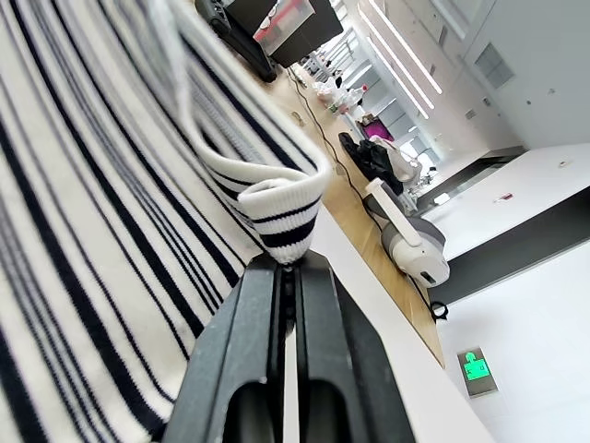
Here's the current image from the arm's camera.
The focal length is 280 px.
- What's nearer the camera in this picture, the surface at x=264, y=114 or the surface at x=339, y=285? Reply in plain English.
- The closer one is the surface at x=339, y=285.
- As seen in the photo, which lies farther from the camera: the surface at x=247, y=29 or the surface at x=301, y=191? Reply in plain English.
- The surface at x=247, y=29 is farther.
- Camera-to-surface at x=305, y=298 range? Reply in plain English.
- It's roughly 2.6 inches from the lens.
- Which of these two is further from the camera: the surface at x=277, y=214, the surface at x=395, y=296? Reply in plain English.
- Looks like the surface at x=395, y=296.
- Kindly provide the distance between the surface at x=264, y=114 and the surface at x=247, y=29. Reply in plain English.
- 34.5 inches
